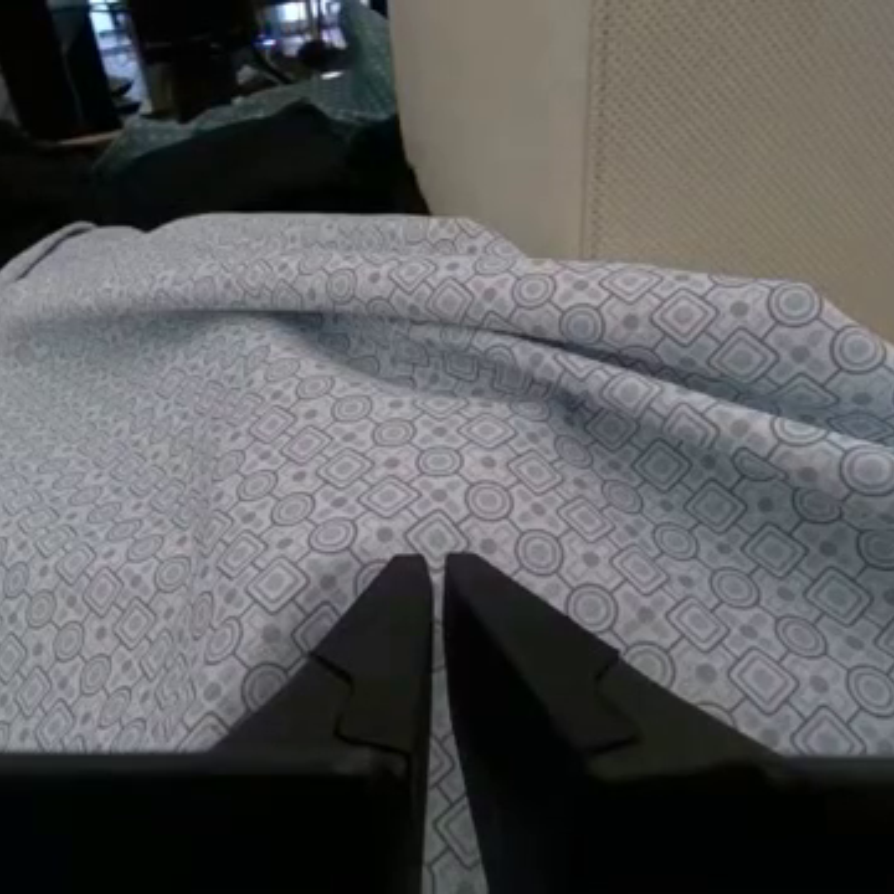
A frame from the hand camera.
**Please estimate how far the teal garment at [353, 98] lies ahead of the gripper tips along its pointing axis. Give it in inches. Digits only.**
17.2

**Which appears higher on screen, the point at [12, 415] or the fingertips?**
the point at [12, 415]

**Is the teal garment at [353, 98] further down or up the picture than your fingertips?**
up

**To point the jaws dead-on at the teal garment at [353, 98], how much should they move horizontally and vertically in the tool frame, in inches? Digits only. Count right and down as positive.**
[-0.5, -3.3]

